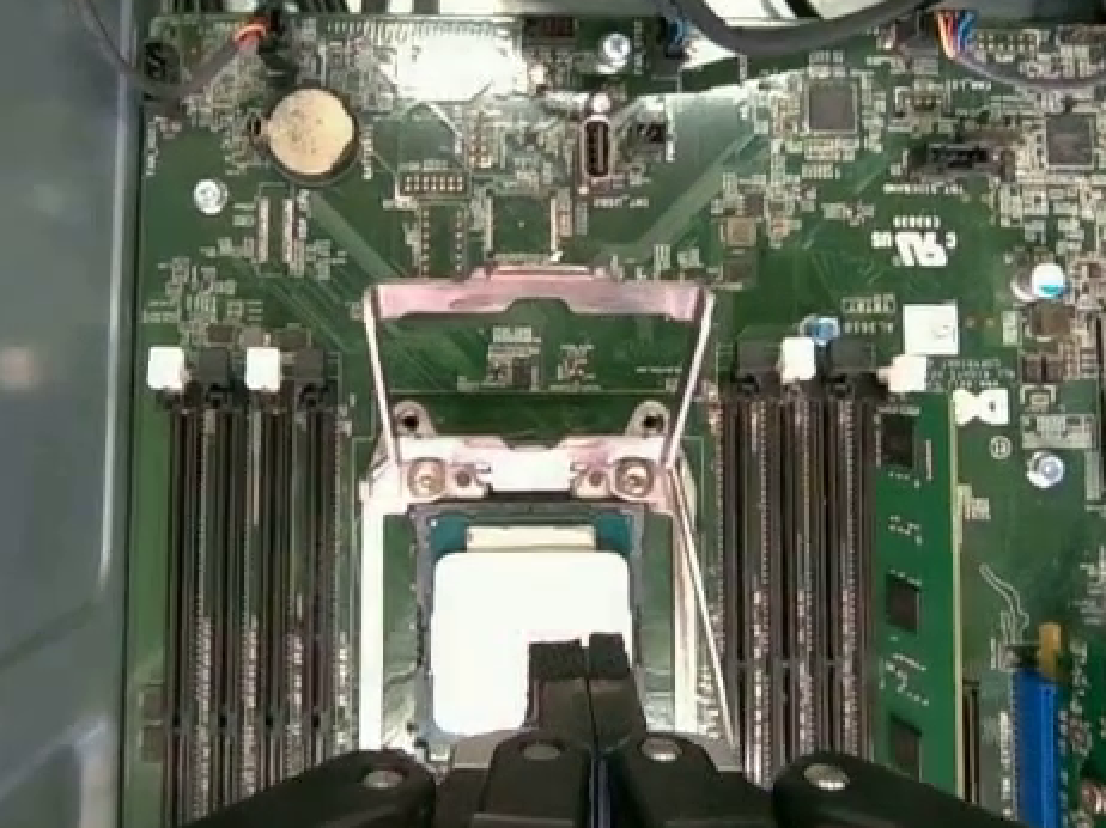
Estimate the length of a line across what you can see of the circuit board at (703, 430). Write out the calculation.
Physical size ≈ 22.4 cm
Edges: (135, 430), (1102, 430)
Apparent size = 1102 − 135 = 967 px
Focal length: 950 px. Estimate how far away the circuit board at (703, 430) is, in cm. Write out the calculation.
Distance = focal length × physical size ÷ apparent size = 950 × 22.4 ÷ 967 = 22.0 cm
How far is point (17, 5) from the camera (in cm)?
16.8
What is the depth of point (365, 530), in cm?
21.3
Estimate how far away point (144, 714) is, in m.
0.208
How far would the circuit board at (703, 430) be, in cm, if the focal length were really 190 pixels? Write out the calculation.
Distance = focal length × physical size ÷ apparent size = 190 × 22.4 ÷ 967 = 4.4 cm
